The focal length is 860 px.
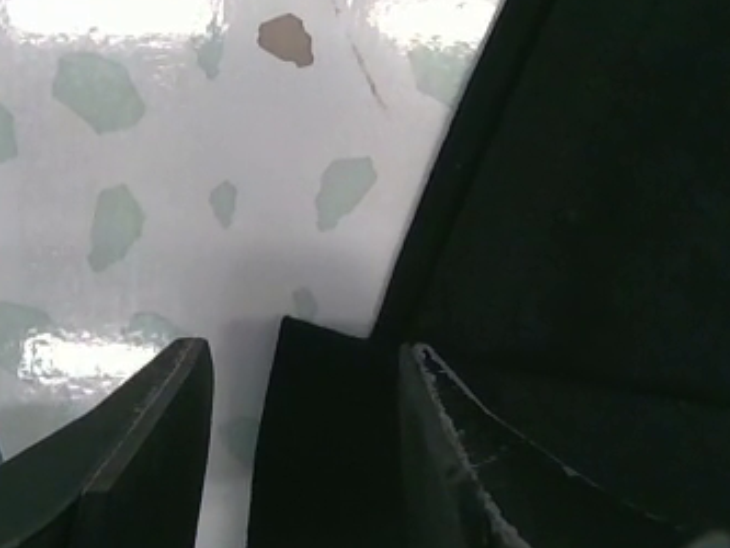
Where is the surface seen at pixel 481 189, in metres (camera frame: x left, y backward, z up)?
(-0.022, -0.161, 0.016)

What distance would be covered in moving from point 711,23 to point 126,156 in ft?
0.367

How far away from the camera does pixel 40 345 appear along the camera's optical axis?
16.4cm

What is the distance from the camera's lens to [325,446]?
0.170 meters

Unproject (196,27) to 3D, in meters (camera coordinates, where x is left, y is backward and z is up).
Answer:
(0.031, -0.153, 0.045)

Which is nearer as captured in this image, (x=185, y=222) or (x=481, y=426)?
(x=481, y=426)

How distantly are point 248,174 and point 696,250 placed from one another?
0.088m

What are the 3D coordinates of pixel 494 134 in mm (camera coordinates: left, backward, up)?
(-24, -159, 26)

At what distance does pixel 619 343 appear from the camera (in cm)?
17.1

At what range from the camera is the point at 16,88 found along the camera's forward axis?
15.3 cm

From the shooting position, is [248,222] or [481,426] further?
[248,222]

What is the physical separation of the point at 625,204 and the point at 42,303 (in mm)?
113

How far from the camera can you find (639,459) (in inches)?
6.96

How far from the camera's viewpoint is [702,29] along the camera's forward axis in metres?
0.157

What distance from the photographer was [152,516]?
100 millimetres

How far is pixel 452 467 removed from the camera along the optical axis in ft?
0.295

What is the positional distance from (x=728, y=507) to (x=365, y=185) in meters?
0.101

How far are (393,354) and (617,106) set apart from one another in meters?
0.063

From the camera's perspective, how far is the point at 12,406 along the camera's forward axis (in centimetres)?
16.6

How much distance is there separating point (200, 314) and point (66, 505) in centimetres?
8.6
